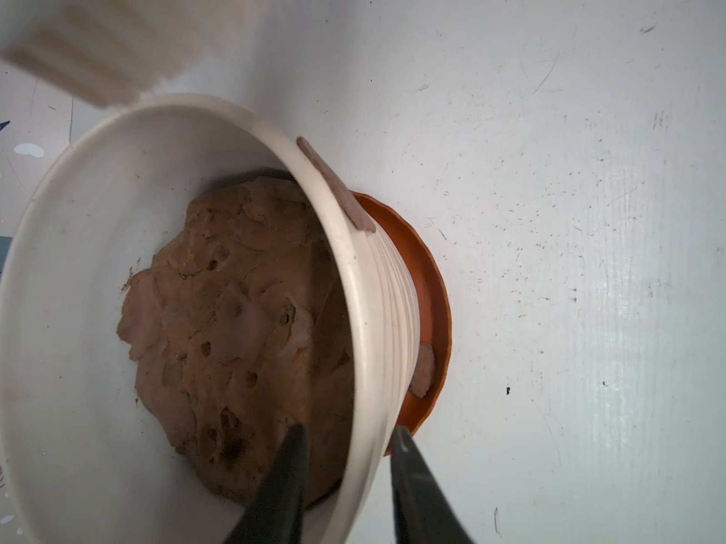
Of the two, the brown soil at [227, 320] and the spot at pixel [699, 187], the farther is the spot at pixel [699, 187].
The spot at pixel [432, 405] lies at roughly 9.7in from the camera.
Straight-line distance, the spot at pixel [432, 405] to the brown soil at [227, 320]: 6.6in.
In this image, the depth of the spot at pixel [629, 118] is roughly 8.8in.
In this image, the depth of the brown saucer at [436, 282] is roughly 9.6in.
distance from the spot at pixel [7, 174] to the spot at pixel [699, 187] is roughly 28.2in
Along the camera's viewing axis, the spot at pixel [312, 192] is 3.7in out.
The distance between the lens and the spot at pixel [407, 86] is 10.6in.
